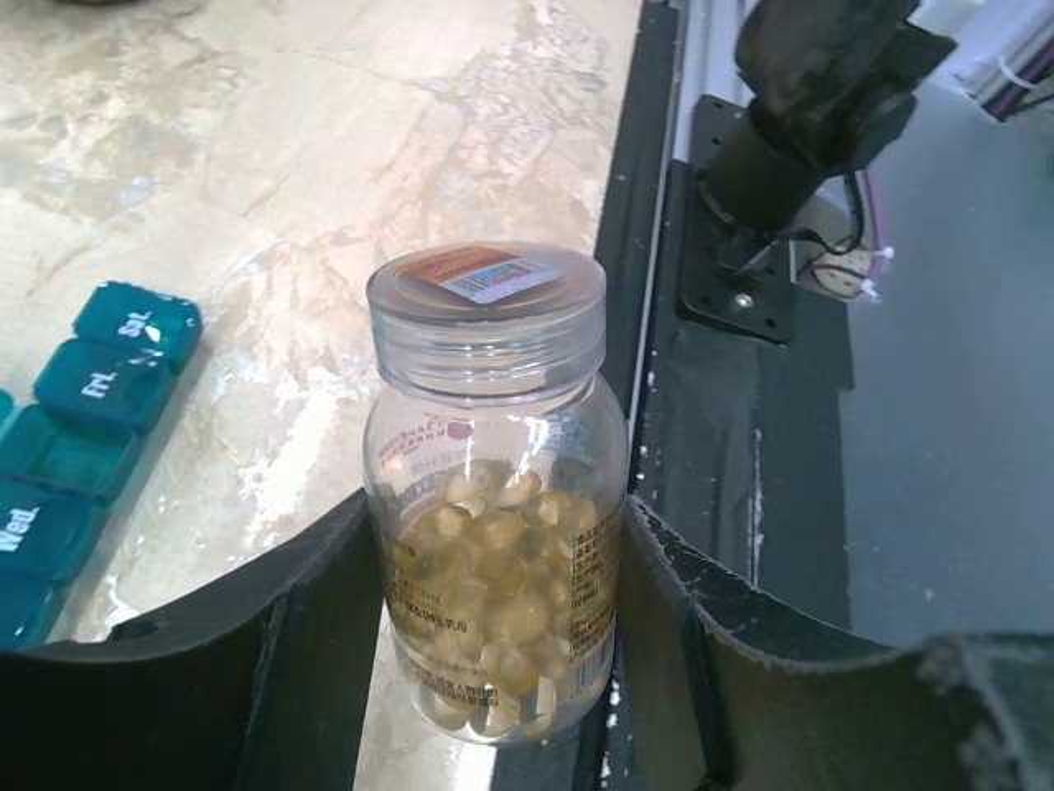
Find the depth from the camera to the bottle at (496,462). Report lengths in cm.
Maybe 10.5 cm.
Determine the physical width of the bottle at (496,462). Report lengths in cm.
About 4.7 cm, judging by the image.
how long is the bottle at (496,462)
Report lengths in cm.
close to 10.0 cm
